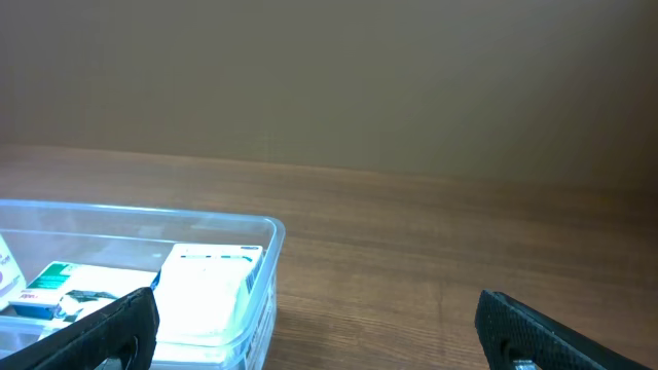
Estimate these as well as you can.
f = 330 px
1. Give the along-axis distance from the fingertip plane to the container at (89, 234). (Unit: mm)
approximately 192mm
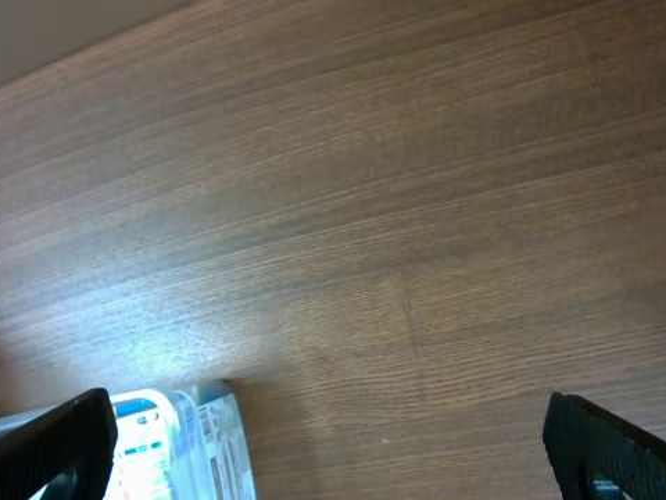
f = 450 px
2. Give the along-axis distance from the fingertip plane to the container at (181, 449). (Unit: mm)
approximately 124mm
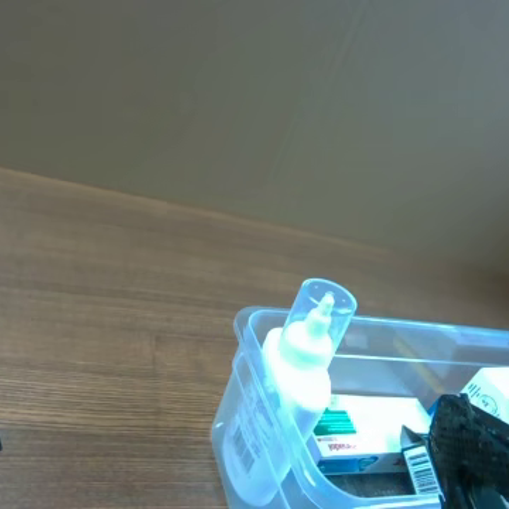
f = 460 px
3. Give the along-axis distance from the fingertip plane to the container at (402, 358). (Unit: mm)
approximately 202mm
